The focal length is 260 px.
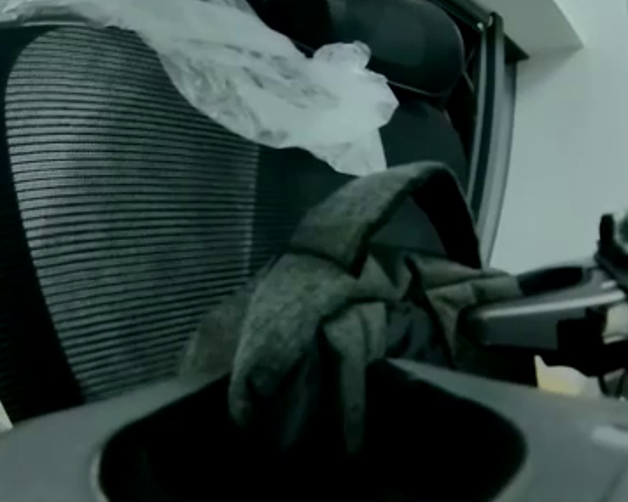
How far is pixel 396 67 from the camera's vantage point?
0.241 m

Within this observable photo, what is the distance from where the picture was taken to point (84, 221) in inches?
4.30

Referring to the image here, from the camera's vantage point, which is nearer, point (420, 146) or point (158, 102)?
point (158, 102)

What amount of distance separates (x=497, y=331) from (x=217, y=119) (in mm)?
202

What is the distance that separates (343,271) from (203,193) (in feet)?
0.314

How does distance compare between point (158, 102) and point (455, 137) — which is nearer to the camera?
point (158, 102)

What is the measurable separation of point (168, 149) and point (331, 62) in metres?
0.148

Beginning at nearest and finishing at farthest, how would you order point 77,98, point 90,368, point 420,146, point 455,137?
point 77,98, point 90,368, point 420,146, point 455,137

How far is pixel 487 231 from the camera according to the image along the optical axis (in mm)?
1169

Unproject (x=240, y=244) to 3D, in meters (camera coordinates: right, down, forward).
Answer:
(-0.046, -0.004, 0.160)

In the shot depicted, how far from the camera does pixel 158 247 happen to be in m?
0.131

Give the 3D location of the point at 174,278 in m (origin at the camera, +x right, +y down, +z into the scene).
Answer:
(-0.079, 0.017, 0.138)

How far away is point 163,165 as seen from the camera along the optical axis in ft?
0.412

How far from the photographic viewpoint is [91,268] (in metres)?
0.115

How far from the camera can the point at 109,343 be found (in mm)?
121

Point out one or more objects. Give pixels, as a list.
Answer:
- mesh chair (109, 212)

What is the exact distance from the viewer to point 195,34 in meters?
0.111

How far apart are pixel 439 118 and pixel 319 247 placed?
32.4 cm
